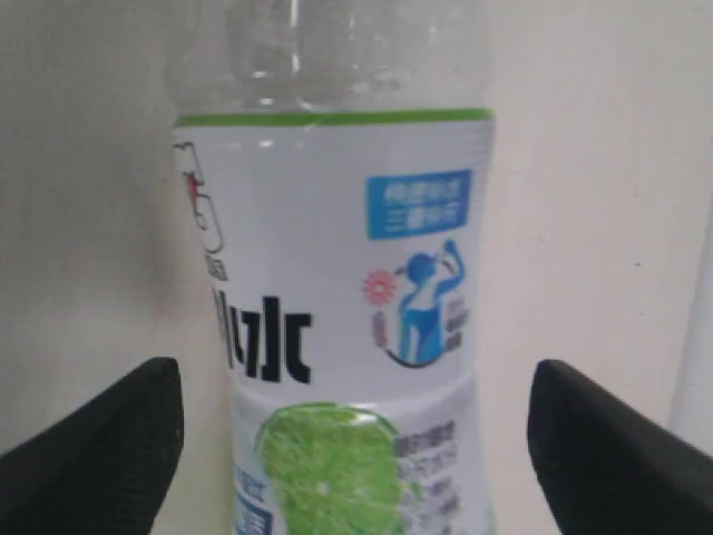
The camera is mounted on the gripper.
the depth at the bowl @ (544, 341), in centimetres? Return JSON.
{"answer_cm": null}
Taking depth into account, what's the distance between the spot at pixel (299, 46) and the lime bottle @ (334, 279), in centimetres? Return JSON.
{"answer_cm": 8.6}
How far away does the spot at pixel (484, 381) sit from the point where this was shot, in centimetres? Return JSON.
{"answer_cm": 22.5}
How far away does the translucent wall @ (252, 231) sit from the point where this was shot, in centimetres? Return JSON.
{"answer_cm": null}
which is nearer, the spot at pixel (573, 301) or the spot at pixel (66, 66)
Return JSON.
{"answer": "spot at pixel (66, 66)"}
